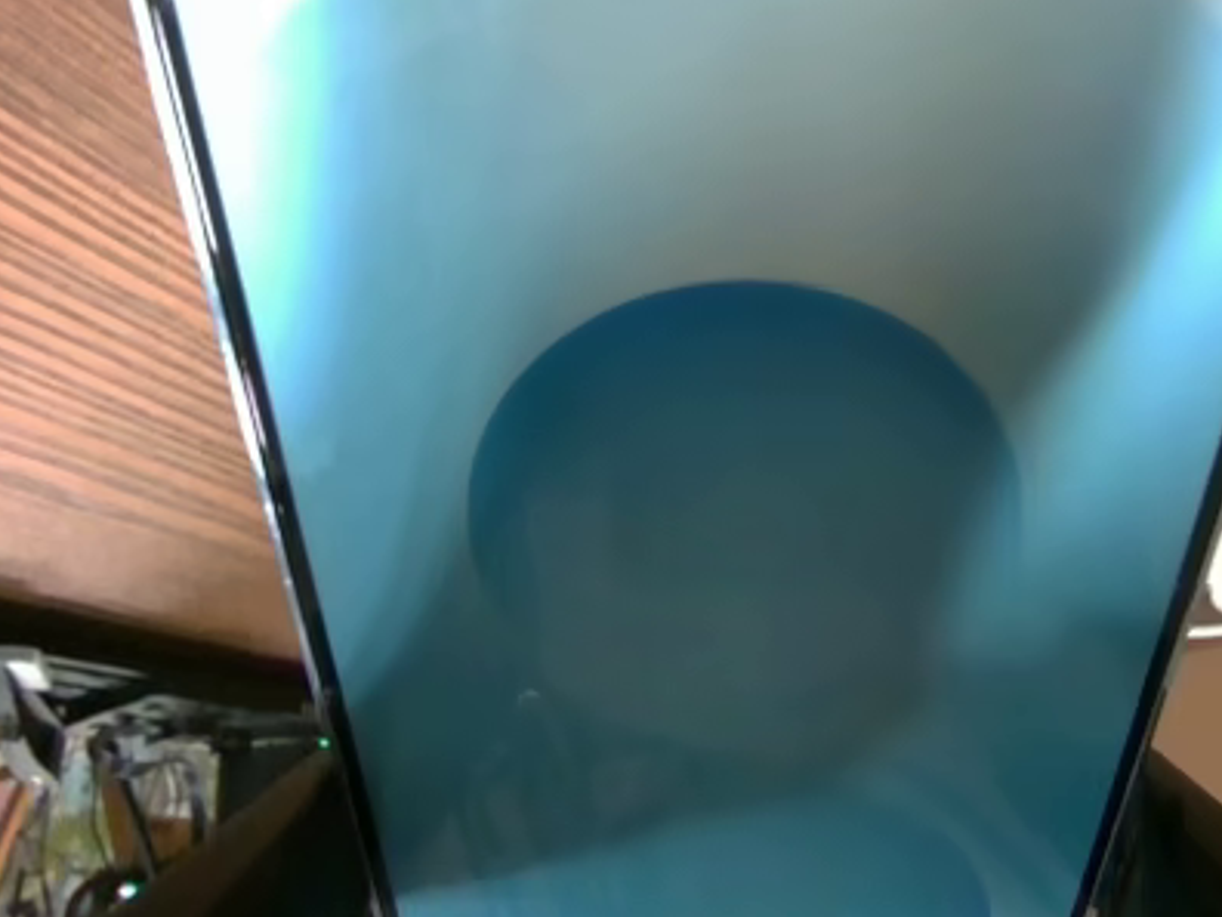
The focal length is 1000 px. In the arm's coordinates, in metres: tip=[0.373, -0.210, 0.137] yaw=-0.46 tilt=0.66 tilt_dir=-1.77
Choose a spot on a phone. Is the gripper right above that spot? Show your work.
Phone: at (754, 211)
Where the gripper would land: (736, 805)
Gap right in the picture ≈ 0.006 m
Gap up in the picture ≈ 0.051 m
Picture right, in the arm's axes = (cos(yaw), sin(yaw)) = (cos(-0.46), sin(-0.46)) = (0.896, -0.444)
Picture up, in the arm's axes = (-sin(yaw), cos(yaw)) = (0.444, 0.896)
Move = gap right * picture right + gap up * picture up = 0.006 * (0.896, -0.444) + 0.051 * (0.444, 0.896) = (0.028, 0.043) m
Target = tip + move = (0.373, -0.210) + (0.028, 0.043) = (0.401, -0.167) m
Length of the move = sqrt(0.028^2 + 0.043^2) = 0.051 m
Lined up (within 0.02 m)? 0.051 >= 0.02, so no
